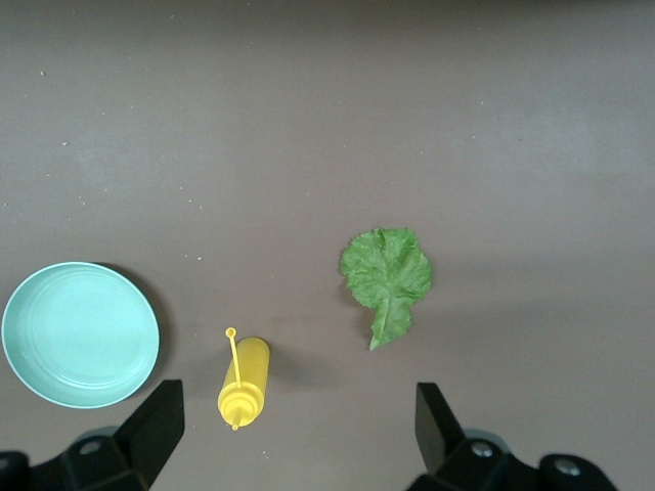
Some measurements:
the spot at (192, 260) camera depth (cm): 53
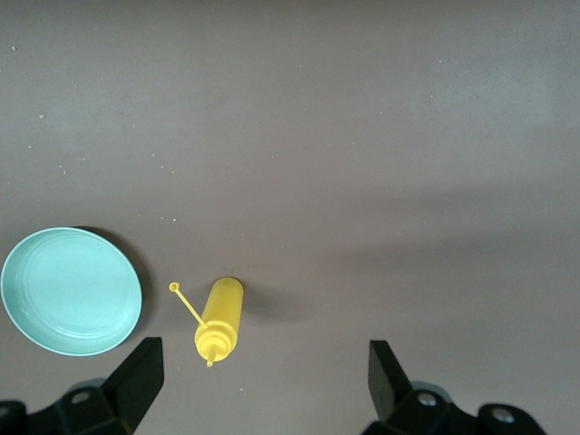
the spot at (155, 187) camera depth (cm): 50
